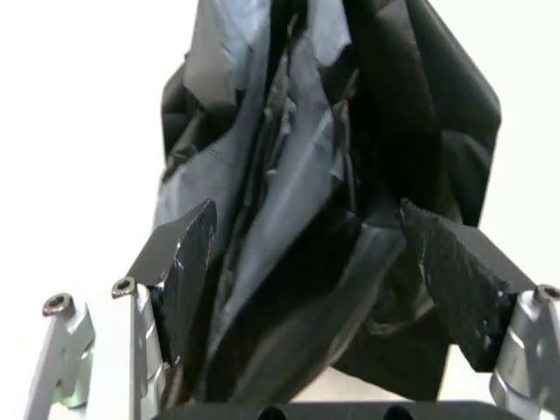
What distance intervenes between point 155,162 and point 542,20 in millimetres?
391

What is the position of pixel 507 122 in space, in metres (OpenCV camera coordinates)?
(0.231, -0.066, 0.283)

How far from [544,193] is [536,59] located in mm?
105

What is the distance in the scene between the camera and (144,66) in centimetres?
29.3

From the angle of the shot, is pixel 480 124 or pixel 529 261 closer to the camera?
pixel 480 124

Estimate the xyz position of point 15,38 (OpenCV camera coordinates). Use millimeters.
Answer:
(-266, -131, 289)

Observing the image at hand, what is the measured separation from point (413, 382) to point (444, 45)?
10.10 inches

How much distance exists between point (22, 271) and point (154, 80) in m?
0.247

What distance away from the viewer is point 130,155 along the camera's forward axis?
1.037 ft

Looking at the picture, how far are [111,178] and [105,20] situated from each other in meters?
0.123

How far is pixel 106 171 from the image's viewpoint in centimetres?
32.1

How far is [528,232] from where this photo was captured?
12.21 inches

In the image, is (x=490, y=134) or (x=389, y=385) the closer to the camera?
(x=490, y=134)

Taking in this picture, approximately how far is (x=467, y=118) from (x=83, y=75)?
0.368 m

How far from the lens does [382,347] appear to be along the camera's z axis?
31.2cm

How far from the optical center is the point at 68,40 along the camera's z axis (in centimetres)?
28.9

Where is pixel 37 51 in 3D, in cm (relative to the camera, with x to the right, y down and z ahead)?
(-24.6, -12.3, 29.2)

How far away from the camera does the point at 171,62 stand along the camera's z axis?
292 millimetres

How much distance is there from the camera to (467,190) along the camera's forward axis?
0.791 ft

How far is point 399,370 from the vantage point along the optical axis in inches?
12.40

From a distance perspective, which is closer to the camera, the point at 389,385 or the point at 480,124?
the point at 480,124
